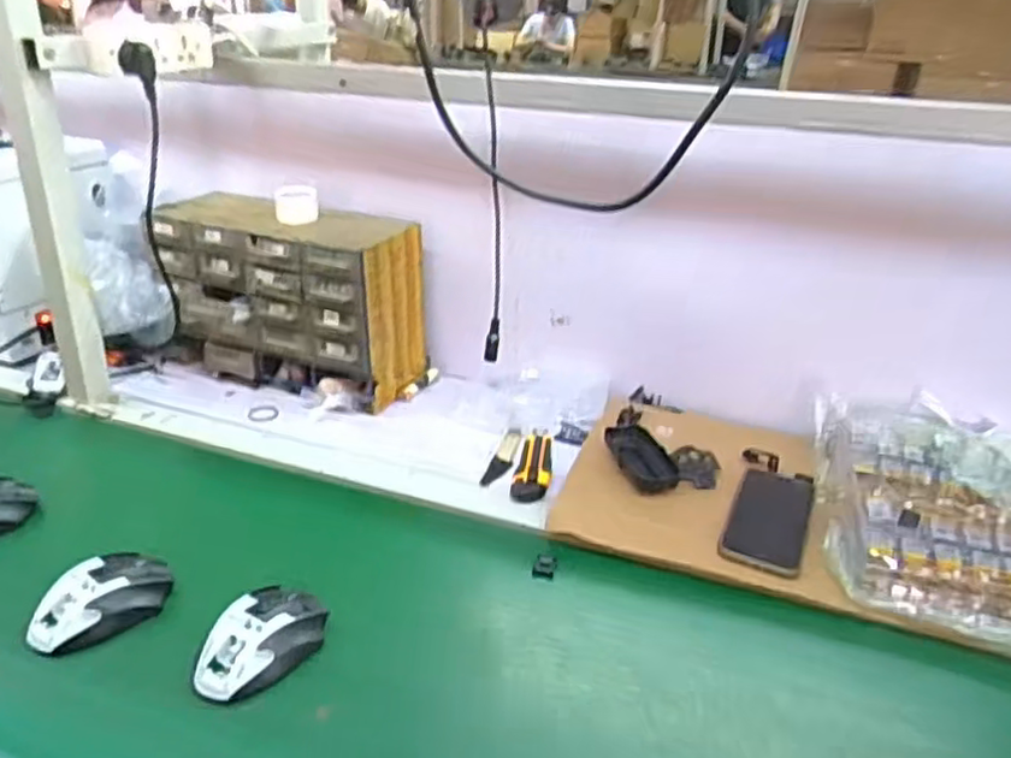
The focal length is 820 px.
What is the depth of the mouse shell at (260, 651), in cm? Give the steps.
Edge pixels: (194, 691), (315, 596)
True size ≈ 12.5 cm
Apparent size = √((315 - 194)² + (691 - 596)²) = 154 px
Depth = focal length · true size / apparent size = 820 · 12.5 / 154 = 66.6 cm
